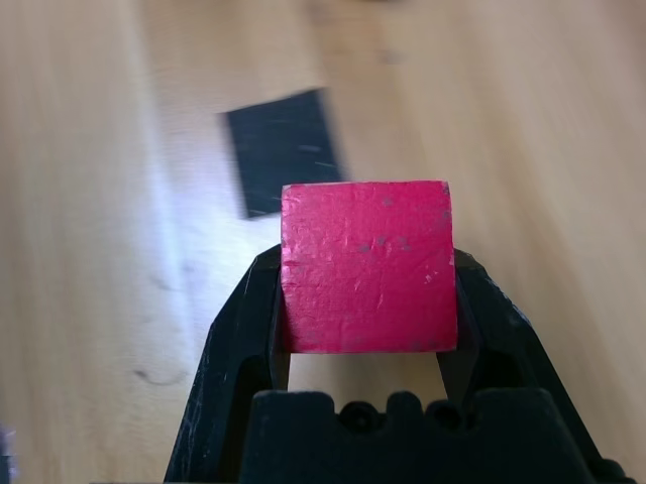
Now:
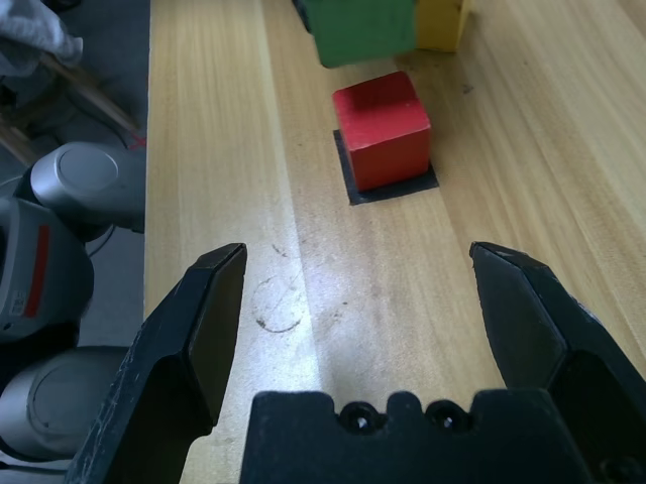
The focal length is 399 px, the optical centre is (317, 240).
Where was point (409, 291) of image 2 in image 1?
hidden
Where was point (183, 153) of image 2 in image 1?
[34, 140]
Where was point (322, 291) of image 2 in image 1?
hidden
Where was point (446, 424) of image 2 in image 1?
on the gripper
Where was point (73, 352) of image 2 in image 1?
out of view
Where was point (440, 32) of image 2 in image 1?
out of view
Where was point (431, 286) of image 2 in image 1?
hidden
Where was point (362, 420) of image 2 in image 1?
on the gripper
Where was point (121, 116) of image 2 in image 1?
out of view
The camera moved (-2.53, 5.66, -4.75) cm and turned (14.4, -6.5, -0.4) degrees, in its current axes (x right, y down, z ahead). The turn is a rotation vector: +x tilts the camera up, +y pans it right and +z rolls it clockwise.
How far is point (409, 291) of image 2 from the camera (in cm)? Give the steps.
In image 1: hidden, so can't triangulate
Estimated depth: about 19.2 cm
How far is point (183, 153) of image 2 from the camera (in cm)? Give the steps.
In image 1: (34, 140)
Lens distortion: small
Corrected for the turn = (34, 140) rotated by (-14.4, 6.5, 0.4) degrees = (104, 244)
Parallax in y = 244 - 153 = 91 px
Pixels from centre = 244 - 240 = 4 px
Depth = (focal length * move down - pixels from centre * move ahead) / parallax = (399 * 5.66 - 4 * (-4.75)) / 91 = (2258.34 - (-19)) / 91 = 2277.34 / 91 = 25.0 cm
